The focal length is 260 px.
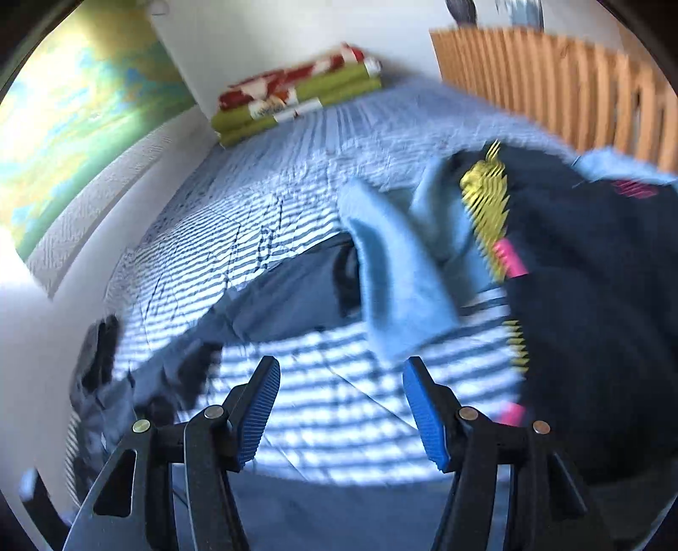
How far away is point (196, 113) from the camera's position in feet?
3.53

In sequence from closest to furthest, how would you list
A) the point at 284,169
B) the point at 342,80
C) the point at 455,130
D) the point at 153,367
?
the point at 153,367
the point at 455,130
the point at 284,169
the point at 342,80

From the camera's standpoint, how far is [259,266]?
1.274ft

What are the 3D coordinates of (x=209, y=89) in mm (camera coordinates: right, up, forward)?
(-734, 1159, 1050)

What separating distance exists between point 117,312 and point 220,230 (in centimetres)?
38.3

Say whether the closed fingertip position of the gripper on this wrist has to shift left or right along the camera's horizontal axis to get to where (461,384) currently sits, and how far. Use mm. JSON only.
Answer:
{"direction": "right", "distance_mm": 105}

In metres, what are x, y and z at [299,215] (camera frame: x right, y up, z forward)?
(-0.063, 0.128, 0.434)

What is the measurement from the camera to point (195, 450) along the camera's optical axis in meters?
0.05

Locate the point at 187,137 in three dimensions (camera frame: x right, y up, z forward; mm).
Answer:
(-777, 799, 1039)

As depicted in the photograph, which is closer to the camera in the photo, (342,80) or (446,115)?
(446,115)

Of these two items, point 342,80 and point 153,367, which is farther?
point 342,80

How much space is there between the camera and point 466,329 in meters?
0.22

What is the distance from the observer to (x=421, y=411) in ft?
0.27

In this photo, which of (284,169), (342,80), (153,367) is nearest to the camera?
(153,367)

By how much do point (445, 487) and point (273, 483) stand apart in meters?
0.15

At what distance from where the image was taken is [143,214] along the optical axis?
0.84 m

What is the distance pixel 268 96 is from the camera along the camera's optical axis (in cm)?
86.8

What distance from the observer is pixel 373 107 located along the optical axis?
0.71 metres

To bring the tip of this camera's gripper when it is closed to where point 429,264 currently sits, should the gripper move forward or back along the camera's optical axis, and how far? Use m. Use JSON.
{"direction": "forward", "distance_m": 0.099}

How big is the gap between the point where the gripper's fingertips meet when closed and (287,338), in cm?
17.5

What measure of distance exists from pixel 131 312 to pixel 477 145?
2.718 feet

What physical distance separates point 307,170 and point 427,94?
565 millimetres

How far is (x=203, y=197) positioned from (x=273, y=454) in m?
0.79

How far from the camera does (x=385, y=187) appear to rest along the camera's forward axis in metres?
0.39

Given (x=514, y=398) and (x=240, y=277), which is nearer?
(x=514, y=398)

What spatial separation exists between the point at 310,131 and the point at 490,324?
799mm

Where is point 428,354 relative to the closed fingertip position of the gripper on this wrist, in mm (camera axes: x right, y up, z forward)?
(82, -21, 94)
